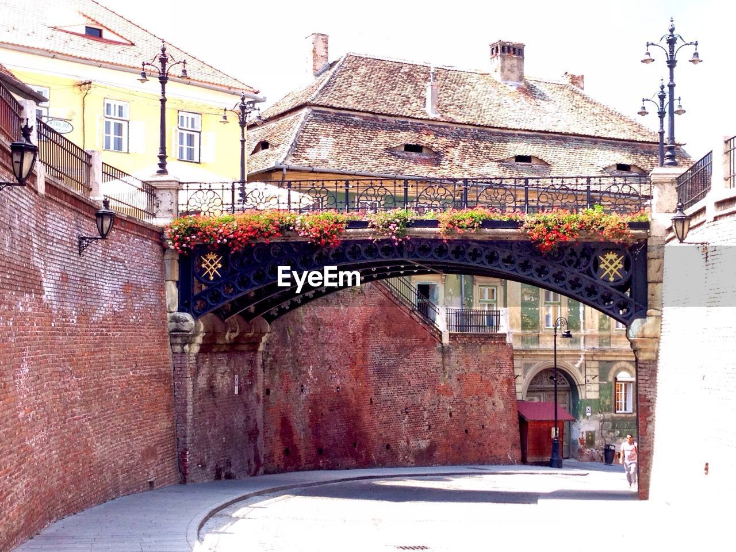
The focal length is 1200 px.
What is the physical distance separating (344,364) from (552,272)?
11.9m

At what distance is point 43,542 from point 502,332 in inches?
1091

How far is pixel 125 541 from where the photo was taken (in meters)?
16.5

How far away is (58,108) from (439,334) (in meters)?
14.0

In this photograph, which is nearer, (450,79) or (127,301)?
(127,301)

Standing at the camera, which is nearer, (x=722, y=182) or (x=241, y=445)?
(x=722, y=182)

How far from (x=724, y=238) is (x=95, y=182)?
429 inches

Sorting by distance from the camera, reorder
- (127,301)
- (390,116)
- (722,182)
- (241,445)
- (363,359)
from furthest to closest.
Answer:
1. (390,116)
2. (363,359)
3. (241,445)
4. (127,301)
5. (722,182)

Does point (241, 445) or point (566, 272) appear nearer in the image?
point (566, 272)

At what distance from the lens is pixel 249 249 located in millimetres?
25188

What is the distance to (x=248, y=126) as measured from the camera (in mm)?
45344

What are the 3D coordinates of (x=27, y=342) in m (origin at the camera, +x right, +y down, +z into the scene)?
(-4.80, 0.94, 16.88)

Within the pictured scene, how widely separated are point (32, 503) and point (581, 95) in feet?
125

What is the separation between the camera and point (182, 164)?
116ft

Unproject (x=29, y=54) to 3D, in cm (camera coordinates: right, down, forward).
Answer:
(-914, -599, 3238)

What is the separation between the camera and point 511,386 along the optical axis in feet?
137

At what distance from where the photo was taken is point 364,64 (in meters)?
46.5

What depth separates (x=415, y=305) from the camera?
38688 millimetres

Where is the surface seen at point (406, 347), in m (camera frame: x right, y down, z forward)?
(1.20, 2.24, 37.75)

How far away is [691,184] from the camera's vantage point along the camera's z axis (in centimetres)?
2238

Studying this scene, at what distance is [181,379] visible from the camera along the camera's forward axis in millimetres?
25594

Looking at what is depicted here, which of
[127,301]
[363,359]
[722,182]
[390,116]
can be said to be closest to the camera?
[722,182]

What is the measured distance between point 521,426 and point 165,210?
72.7ft
